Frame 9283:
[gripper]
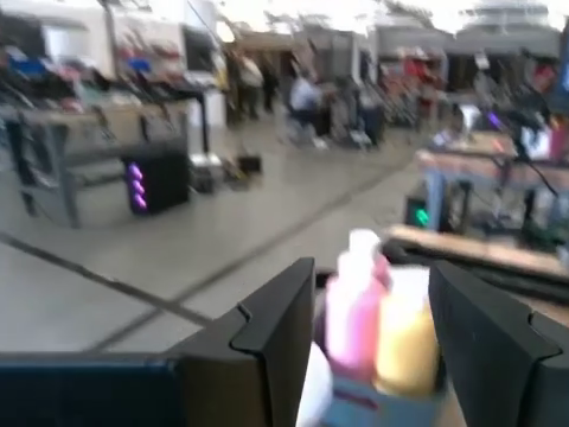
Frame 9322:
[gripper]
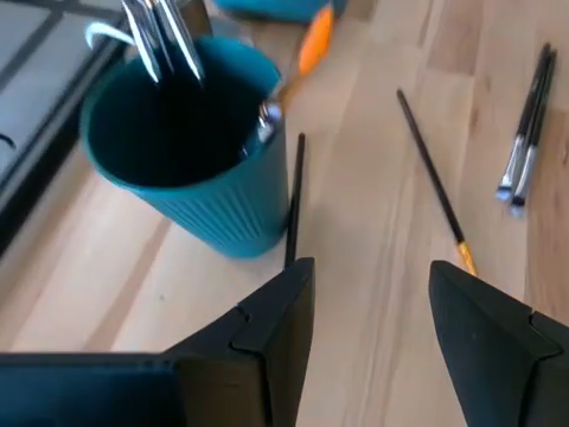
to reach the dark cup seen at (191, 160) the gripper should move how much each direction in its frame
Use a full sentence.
Expressed in the hand's own frame, the displacement to the dark cup seen at (191, 160) is 89 millimeters left, 14 millimeters up and 103 millimeters forward.

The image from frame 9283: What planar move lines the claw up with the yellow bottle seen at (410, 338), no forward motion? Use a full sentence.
To center the yellow bottle seen at (410, 338) on the tool axis, the gripper moves 44 millimeters right and 139 millimeters down.

